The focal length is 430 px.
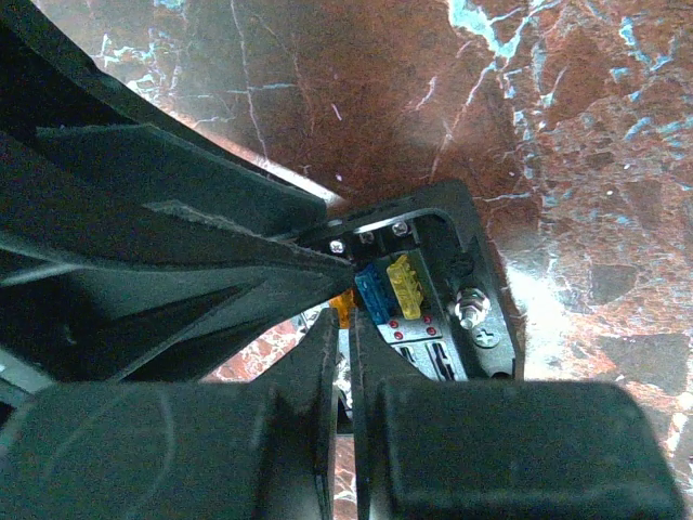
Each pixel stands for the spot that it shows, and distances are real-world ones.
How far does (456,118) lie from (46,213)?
0.11m

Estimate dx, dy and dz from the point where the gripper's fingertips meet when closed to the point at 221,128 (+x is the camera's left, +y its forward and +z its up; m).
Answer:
(0.045, 0.019, 0.072)

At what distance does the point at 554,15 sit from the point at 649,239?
0.07 metres

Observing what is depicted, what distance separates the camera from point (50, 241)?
6.1cm

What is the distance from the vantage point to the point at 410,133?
14.1 cm

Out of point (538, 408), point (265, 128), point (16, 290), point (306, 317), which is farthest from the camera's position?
point (265, 128)

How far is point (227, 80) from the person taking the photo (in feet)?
0.52

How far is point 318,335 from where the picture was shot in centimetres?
11.6

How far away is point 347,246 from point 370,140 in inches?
1.52

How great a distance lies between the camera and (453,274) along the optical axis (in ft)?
0.47

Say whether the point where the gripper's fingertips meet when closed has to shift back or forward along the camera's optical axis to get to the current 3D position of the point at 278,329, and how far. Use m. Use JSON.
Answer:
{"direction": "forward", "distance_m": 0.058}

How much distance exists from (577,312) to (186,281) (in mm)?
129

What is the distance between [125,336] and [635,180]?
145mm

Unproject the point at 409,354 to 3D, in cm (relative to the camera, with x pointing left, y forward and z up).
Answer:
(-2.1, 15.1, -3.2)

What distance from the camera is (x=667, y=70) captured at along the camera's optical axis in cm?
10.9

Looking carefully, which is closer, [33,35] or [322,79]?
[33,35]

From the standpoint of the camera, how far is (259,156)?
0.17 metres

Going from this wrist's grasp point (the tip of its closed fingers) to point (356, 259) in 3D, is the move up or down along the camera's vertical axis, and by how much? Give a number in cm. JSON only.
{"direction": "up", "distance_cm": 1.9}

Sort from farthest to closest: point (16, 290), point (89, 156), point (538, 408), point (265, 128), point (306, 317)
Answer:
point (265, 128) → point (306, 317) → point (89, 156) → point (16, 290) → point (538, 408)

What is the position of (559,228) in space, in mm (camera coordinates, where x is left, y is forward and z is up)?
(-68, 137, 12)

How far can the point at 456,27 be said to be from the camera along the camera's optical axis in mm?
123

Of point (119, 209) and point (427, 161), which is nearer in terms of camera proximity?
point (119, 209)

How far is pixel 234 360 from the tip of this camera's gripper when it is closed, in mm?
102

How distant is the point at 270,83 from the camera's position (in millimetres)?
152

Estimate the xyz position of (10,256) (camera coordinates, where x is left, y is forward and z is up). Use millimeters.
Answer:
(54, 67, 1)

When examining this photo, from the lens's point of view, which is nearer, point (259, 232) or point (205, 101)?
point (259, 232)
